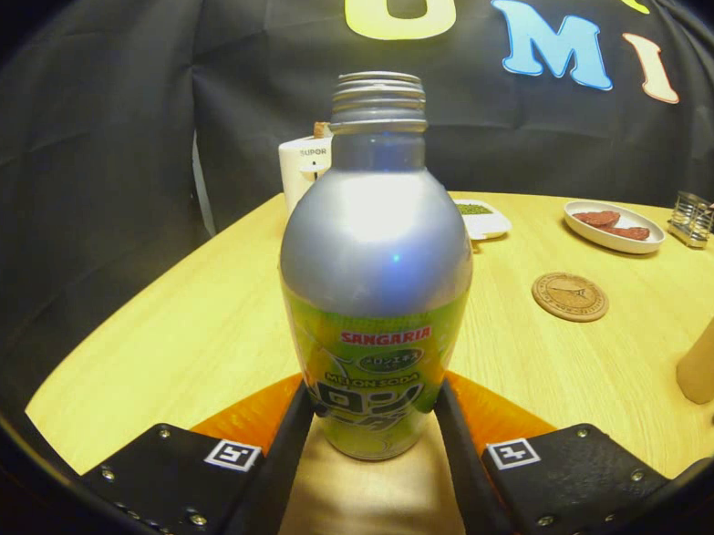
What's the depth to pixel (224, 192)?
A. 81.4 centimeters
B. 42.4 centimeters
A. 81.4 centimeters
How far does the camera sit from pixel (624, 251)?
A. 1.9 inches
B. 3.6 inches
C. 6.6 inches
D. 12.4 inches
D. 12.4 inches
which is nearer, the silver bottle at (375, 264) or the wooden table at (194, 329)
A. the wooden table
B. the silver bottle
B. the silver bottle
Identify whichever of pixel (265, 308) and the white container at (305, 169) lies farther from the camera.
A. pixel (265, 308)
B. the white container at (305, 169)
B. the white container at (305, 169)
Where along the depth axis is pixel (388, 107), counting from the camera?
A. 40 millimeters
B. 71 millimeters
B. 71 millimeters
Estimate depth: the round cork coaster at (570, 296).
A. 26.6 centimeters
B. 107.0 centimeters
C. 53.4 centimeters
A. 26.6 centimeters
